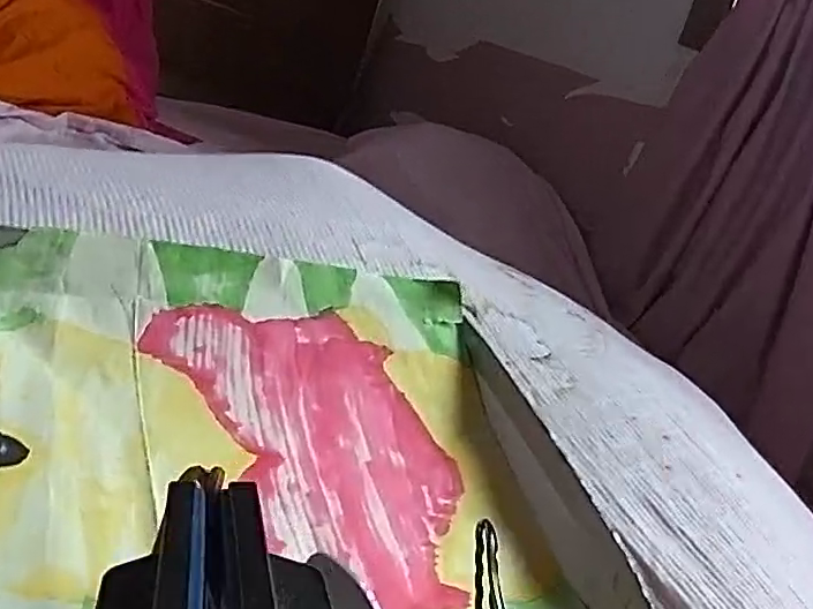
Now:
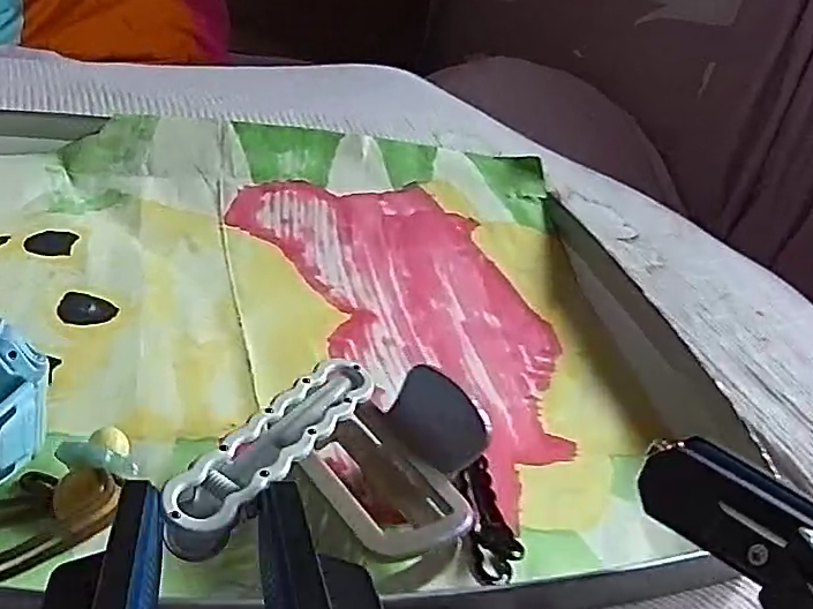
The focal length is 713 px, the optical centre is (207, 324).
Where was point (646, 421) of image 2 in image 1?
[541, 564]
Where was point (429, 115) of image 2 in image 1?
[351, 221]
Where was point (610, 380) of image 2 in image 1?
[509, 519]
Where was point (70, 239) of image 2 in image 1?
out of view
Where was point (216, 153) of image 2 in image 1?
[133, 274]
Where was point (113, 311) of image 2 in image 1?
[24, 453]
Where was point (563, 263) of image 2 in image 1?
[472, 393]
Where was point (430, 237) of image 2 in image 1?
[342, 367]
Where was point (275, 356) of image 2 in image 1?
hidden
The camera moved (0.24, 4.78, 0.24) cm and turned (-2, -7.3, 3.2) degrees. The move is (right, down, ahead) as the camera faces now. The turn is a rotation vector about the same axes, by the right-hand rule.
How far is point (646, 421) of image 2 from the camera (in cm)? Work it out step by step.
In image 1: (541, 564)
Lens distortion: too large to triangulate
Depth ≈ 26.4 cm
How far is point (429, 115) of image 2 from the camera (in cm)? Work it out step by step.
In image 1: (351, 221)
Lens distortion: too large to triangulate
Depth ≈ 45.2 cm
